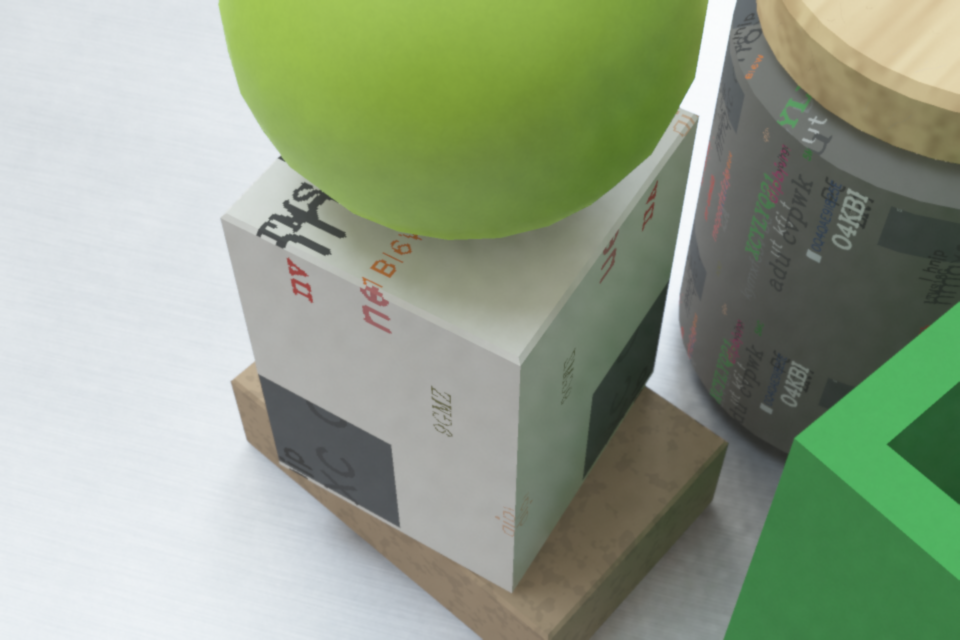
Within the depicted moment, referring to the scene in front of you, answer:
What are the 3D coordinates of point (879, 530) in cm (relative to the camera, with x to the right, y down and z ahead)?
(4.9, 2.6, 16.4)

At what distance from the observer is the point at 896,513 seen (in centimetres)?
16.2

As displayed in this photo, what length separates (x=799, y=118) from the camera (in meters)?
0.235

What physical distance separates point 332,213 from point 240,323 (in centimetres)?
12.4

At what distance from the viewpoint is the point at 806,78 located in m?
0.230

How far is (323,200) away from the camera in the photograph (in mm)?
213

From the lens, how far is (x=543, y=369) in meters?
0.206

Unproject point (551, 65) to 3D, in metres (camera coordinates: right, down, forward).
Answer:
(0.009, -0.031, 0.163)

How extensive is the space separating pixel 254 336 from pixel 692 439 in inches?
3.79

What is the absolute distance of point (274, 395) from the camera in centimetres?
25.0

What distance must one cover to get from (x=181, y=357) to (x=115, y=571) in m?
0.057

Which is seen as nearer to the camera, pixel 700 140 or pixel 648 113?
pixel 648 113

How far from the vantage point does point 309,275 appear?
0.209m

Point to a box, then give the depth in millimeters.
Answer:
(456, 352), 202 millimeters

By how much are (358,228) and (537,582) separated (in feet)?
0.286

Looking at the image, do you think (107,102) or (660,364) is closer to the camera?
(660,364)

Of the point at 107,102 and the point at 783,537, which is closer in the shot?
the point at 783,537

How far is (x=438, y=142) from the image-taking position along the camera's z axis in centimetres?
16.7
